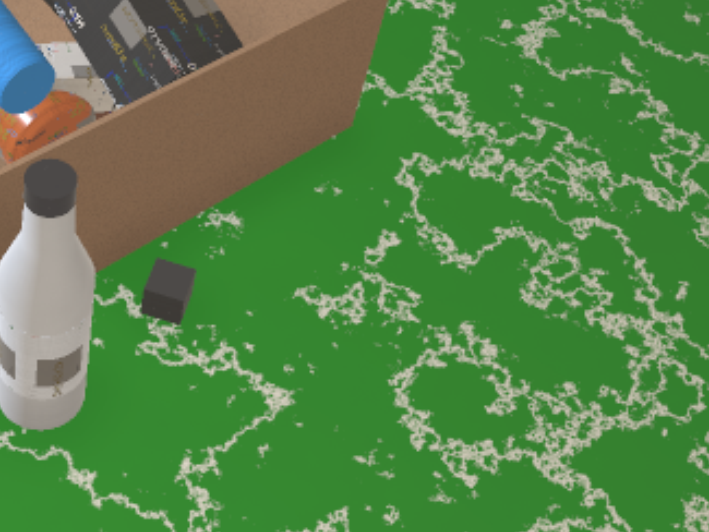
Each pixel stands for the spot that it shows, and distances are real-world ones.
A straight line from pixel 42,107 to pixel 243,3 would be 256 millimeters long.
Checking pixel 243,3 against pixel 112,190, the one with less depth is pixel 112,190.
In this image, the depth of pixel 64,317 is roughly 827 millimeters.
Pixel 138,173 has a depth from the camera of 954 millimeters.
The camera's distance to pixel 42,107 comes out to 990 millimeters.
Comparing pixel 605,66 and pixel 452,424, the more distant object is pixel 605,66.
